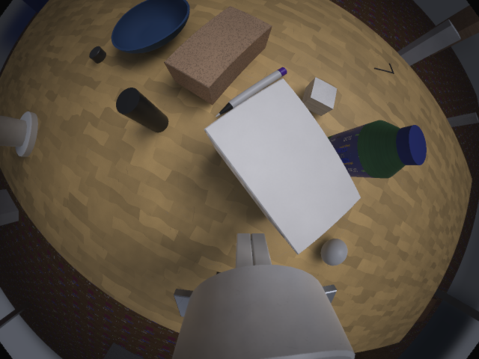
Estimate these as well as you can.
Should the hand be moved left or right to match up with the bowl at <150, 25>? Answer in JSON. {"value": "left"}
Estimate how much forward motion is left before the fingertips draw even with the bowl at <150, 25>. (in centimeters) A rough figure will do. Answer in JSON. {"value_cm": 7}
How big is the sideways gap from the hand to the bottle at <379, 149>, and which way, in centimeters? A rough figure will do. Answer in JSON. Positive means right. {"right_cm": 10}
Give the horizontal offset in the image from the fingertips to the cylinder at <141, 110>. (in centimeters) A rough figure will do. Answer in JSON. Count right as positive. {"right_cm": -9}
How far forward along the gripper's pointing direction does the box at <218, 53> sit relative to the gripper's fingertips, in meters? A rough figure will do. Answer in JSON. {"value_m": 0.02}
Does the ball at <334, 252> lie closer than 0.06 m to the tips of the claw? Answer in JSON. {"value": false}
